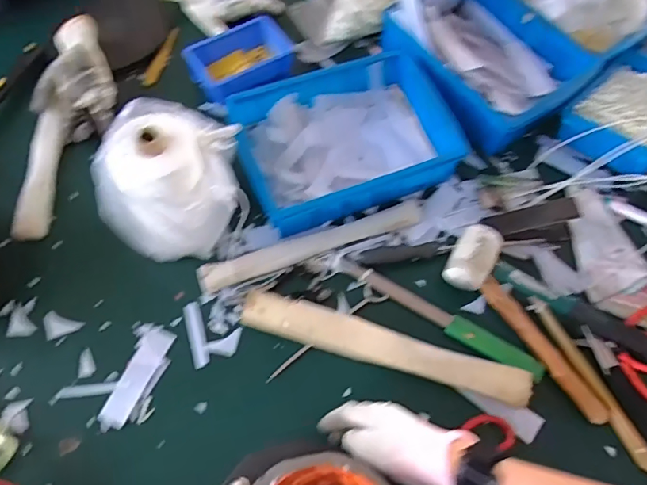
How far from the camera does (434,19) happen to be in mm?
708

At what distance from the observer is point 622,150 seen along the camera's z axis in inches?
26.59

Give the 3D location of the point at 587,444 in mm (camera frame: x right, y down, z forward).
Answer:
(296, 227, 547)

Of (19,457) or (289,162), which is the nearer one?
(19,457)

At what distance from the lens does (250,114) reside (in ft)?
2.18

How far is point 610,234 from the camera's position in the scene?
0.64 metres

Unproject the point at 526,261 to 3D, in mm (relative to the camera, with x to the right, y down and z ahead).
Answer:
(269, 26, 644)

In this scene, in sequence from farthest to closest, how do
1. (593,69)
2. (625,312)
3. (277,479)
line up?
(593,69)
(625,312)
(277,479)

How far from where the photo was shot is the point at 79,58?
728 mm

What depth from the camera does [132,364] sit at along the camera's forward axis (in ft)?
1.86

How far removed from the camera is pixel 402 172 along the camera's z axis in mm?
657

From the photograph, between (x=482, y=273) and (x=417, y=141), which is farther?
(x=417, y=141)

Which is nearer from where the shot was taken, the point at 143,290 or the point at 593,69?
the point at 143,290

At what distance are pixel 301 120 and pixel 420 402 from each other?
0.40 meters

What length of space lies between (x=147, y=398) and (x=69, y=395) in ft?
0.29

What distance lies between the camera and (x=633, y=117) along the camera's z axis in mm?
710

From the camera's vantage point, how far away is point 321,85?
2.288ft

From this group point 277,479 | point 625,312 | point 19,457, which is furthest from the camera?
point 625,312

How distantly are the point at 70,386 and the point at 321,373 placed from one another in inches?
11.29

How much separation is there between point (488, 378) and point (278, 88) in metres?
0.46

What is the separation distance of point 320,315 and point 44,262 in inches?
14.37

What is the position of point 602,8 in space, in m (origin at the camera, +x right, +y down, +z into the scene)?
(0.379, -0.319, 0.663)

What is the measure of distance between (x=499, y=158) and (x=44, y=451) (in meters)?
0.68
